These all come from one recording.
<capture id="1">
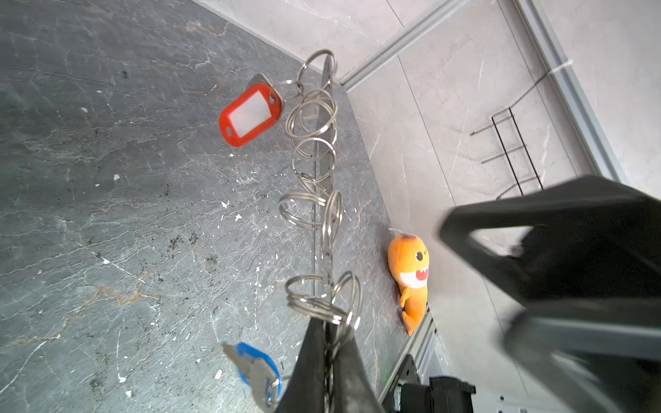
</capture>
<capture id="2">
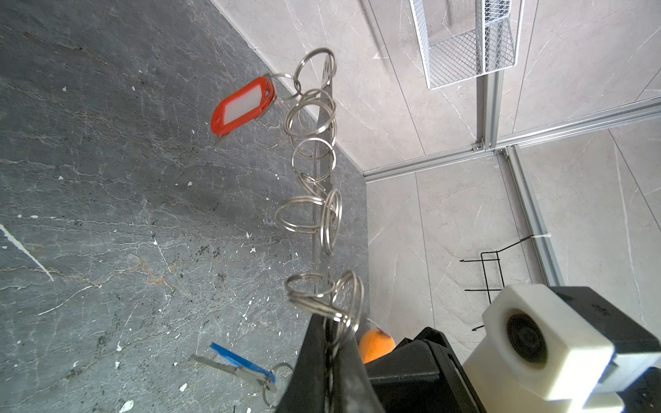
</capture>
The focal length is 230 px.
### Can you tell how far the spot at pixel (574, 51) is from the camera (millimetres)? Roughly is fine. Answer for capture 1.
About 509 mm

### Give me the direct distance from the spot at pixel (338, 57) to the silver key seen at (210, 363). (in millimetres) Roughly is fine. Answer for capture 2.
About 547 mm

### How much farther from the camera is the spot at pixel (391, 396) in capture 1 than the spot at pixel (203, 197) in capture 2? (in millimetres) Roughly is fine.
127 mm

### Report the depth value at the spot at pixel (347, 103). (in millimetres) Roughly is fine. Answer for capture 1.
About 753 mm

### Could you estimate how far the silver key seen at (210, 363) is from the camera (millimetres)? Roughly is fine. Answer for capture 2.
About 284 mm

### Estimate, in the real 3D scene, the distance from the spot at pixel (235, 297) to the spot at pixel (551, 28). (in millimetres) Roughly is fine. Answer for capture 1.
About 818 mm

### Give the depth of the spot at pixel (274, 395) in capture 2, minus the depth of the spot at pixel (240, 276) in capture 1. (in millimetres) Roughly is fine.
61 mm

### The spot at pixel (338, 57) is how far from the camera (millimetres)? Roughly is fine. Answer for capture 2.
About 501 mm

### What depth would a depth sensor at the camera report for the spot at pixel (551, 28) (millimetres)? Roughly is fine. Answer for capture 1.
About 524 mm

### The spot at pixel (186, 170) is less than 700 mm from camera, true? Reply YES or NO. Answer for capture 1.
YES

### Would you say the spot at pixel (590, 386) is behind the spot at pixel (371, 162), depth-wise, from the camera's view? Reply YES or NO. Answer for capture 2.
NO

